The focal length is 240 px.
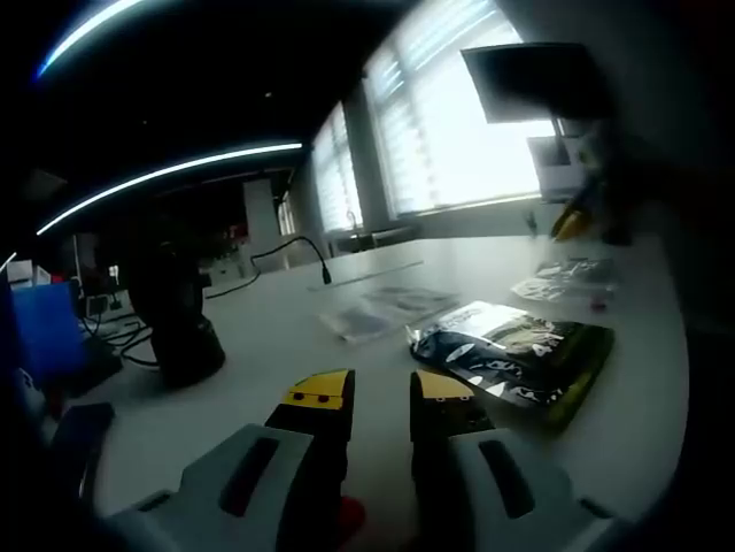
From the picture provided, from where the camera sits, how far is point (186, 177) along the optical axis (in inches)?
125.94

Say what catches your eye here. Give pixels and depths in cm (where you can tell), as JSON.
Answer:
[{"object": "stand", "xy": [178, 329], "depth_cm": 16.3}, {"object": "monitor", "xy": [534, 81]}, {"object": "white table", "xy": [264, 344], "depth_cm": 26.3}]

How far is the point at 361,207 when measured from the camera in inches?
114.45

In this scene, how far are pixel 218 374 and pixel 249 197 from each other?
545.7 centimetres

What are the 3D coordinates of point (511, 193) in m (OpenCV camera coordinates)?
(0.799, -0.418, 1.213)

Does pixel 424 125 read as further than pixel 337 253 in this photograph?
No

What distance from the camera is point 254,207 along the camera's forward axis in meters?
4.76

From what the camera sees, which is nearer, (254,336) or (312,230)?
(254,336)

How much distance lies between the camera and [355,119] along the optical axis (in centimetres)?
250.0

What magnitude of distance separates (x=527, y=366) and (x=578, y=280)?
0.23 meters

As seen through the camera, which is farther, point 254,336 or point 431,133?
point 431,133

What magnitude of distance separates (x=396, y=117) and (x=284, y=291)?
2.01m

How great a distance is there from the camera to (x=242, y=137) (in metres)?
2.98

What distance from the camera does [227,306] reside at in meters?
0.51

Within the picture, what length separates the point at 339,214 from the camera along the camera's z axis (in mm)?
3663

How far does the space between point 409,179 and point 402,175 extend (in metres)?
0.11

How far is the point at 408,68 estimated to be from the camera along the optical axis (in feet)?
5.20

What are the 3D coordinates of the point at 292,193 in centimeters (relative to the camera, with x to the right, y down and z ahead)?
(-188.2, -162.0, 511.0)
